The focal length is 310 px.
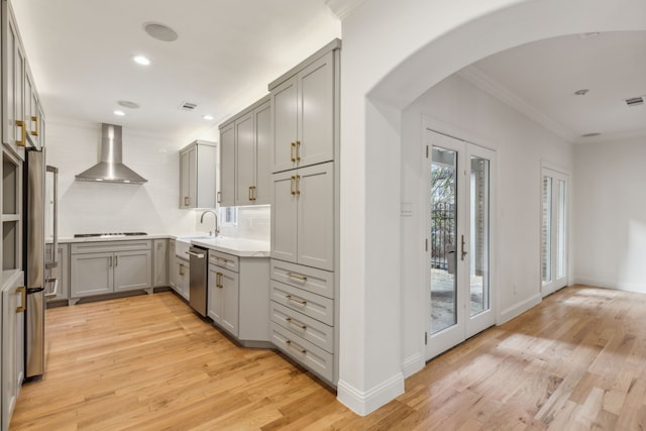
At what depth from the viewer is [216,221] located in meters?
5.09

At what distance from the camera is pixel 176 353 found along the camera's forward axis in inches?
113

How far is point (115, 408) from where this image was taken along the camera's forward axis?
208cm

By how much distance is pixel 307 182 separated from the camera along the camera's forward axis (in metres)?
2.44

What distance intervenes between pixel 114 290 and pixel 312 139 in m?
4.20

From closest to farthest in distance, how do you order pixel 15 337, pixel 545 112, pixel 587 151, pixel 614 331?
pixel 15 337
pixel 614 331
pixel 545 112
pixel 587 151

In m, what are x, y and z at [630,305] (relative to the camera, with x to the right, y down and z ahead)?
(4.44, 1.30, 4.52)

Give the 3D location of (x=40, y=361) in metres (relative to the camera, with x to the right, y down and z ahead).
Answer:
(-2.16, 1.12, 2.40)

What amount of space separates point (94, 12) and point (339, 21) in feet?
6.09

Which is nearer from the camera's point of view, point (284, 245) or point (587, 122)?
point (284, 245)

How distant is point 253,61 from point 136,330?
3151mm

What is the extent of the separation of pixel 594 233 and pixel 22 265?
7880 mm

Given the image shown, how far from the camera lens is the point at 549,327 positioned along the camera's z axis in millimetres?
3602

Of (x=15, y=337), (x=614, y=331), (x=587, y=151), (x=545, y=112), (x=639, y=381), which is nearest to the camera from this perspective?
(x=15, y=337)

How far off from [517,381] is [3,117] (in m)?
3.70

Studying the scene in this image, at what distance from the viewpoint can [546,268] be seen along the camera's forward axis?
16.5 feet

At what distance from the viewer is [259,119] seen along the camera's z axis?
130 inches

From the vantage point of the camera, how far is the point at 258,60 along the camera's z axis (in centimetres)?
308

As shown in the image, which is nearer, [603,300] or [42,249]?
[42,249]

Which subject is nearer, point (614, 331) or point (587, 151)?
point (614, 331)

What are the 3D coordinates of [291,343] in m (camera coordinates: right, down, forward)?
(-0.27, 1.07, 2.62)

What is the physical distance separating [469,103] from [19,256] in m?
3.97

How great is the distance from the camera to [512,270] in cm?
382
